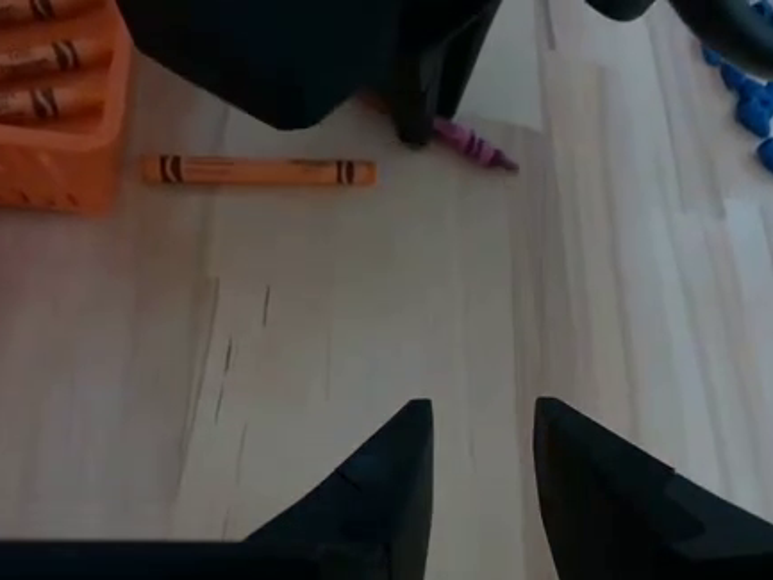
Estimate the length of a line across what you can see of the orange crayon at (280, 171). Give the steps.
Physical span ~ 8.2 cm
Edge pixels: (141, 169), (375, 174)
Span in pixels = sqrt((375 - 141)**2 + (174 - 169)**2) = 234 px
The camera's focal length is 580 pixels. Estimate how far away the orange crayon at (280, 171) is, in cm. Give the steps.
Depth = focal length * physical span / span in pixels = 580 * 8.2 / 234 = 20.3 cm
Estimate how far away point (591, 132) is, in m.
0.271
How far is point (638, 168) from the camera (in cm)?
27.3
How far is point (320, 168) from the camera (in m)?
0.214
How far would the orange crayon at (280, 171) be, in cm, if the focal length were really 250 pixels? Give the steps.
Depth = focal length * physical span / span in pixels = 250 * 8.2 / 234 = 8.8 cm
